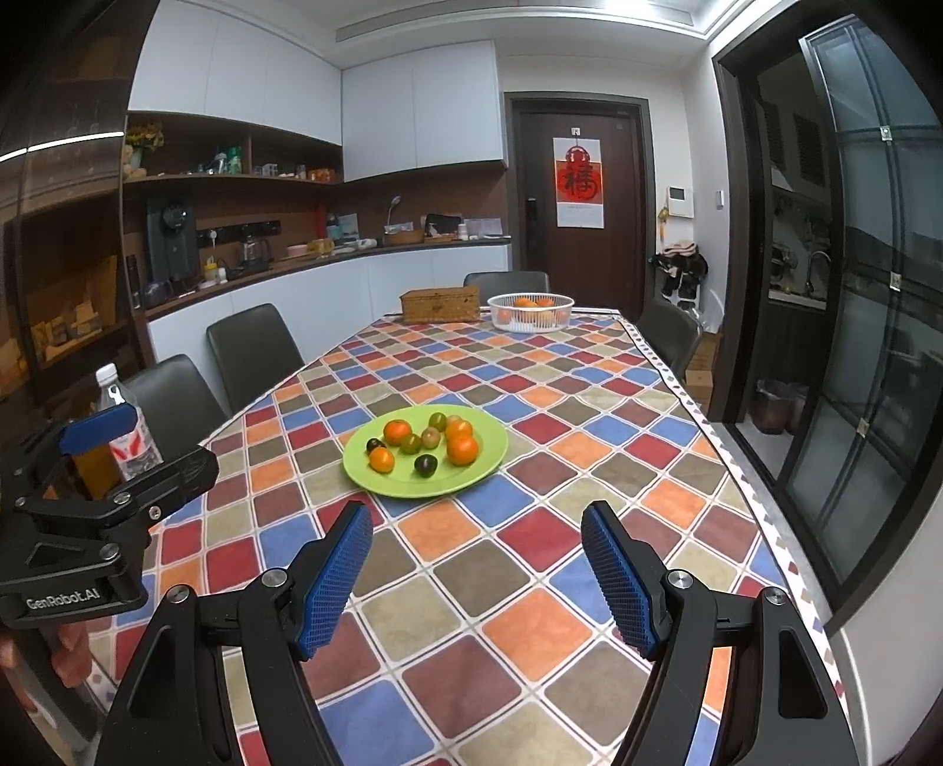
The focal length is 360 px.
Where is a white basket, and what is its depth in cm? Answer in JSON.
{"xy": [531, 313], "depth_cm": 95.2}
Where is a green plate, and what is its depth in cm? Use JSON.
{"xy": [490, 466], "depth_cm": 42.3}
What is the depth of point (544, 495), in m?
0.40
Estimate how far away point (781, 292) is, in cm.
150.7
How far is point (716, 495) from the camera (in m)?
0.36
